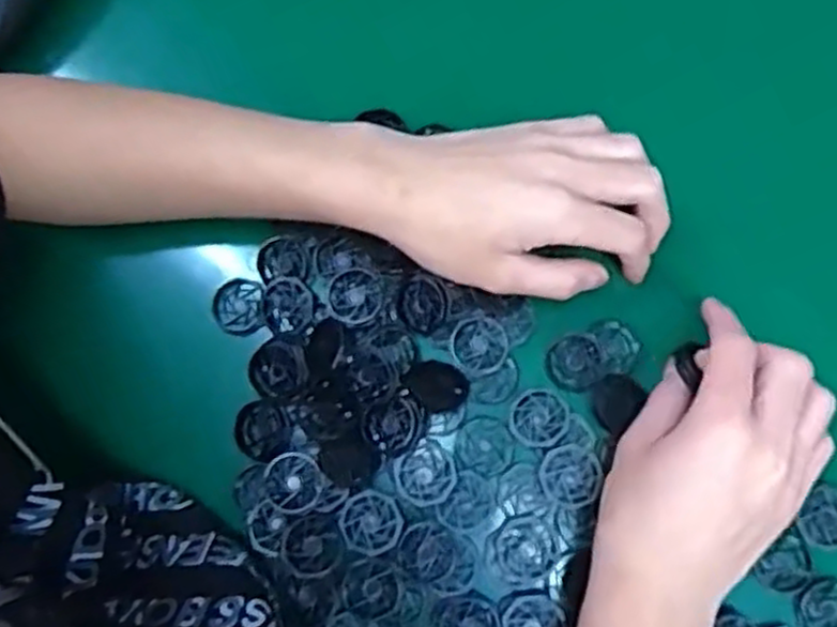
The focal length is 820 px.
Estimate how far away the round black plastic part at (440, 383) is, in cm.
43.7
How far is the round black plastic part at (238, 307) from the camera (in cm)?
46.0
